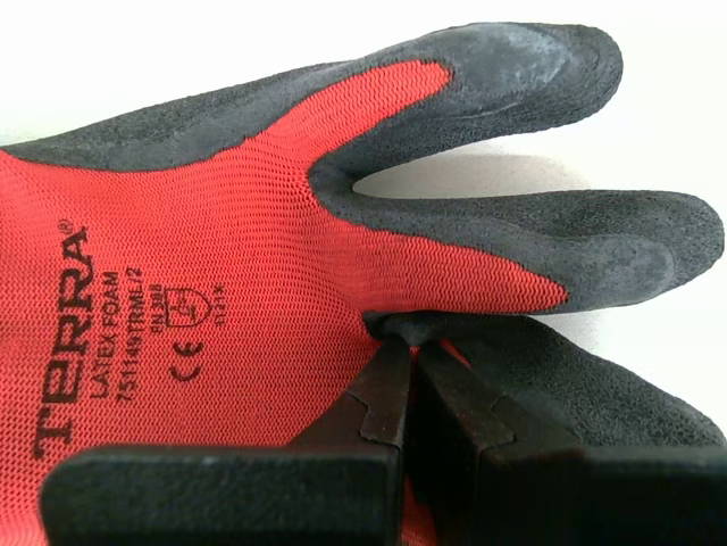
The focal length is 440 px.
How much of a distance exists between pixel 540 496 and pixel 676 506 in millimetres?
11

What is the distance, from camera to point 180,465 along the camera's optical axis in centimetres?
3.4

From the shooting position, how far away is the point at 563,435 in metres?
0.061

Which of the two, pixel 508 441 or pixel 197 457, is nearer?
pixel 197 457

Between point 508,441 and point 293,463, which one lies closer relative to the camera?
point 293,463

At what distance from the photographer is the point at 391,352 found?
0.094 metres

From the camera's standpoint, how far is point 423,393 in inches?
3.36

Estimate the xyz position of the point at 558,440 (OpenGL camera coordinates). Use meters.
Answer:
(0.025, -0.022, -0.059)

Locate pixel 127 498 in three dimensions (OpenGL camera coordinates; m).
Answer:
(-0.019, -0.018, -0.035)

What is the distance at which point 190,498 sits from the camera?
0.114 ft

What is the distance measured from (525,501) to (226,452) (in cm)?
3.1

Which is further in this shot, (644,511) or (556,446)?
(556,446)

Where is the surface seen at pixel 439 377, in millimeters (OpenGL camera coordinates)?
(12, -19, -81)

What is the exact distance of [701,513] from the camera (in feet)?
0.117

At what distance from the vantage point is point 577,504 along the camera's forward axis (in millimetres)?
37

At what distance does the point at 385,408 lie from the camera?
68 mm

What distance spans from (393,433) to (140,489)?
3.4 centimetres

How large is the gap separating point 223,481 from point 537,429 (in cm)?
4.5

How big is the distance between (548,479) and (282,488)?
0.025m

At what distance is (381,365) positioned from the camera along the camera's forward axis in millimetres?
86

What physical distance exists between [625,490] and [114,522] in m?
0.042
